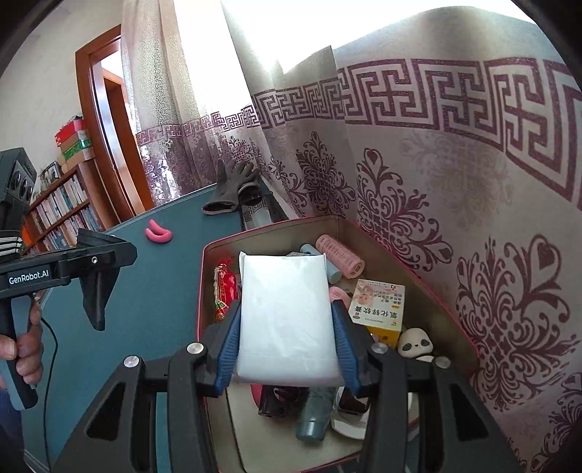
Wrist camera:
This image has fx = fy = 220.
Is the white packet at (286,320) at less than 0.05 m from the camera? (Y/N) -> N
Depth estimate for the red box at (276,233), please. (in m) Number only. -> 0.281
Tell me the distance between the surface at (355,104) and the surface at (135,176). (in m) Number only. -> 2.022
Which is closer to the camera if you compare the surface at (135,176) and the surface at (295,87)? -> surface at (295,87)
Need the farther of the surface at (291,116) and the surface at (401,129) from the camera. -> surface at (291,116)
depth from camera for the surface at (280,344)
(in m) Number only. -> 0.094
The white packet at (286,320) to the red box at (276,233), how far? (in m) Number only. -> 0.188
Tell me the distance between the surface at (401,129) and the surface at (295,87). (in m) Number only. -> 0.201
